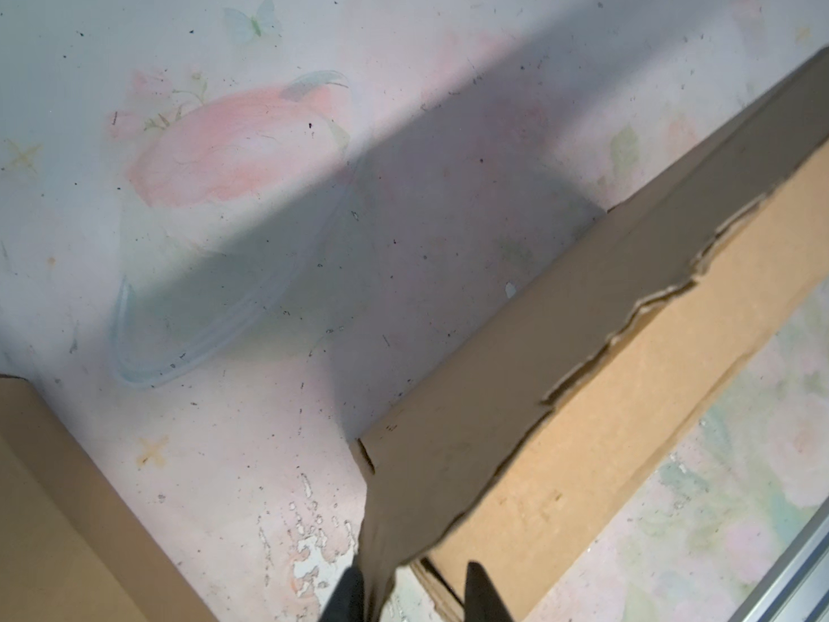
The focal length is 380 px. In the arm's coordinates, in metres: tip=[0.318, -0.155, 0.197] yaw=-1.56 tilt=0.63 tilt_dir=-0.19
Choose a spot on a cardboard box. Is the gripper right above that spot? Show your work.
Cardboard box: pixel (27, 575)
Where the gripper would land: (368, 476)
Offset right in the image ≈ -0.181 m
Offset up in the image ≈ -0.036 m
Image right, in the arm's axes = (cos(yaw), sin(yaw)) = (cos(-1.56), sin(-1.56)) = (0.011, -1.000)
Image up, in the arm's axes = (-sin(yaw), cos(yaw)) = (1.000, 0.011)
Move = offset right × image right + offset up × image up = -0.181 × (0.011, -1.000) + (-0.036) × (1.000, 0.011) = (-0.038, 0.181) m
Target = tip + move = (0.318, -0.155) + (-0.038, 0.181) = (0.280, 0.026) m
Length of the move = √((-0.038)² + 0.181²) = 0.185 m
Lined up (within 0.02 m)? 0.185 ≥ 0.02, so no
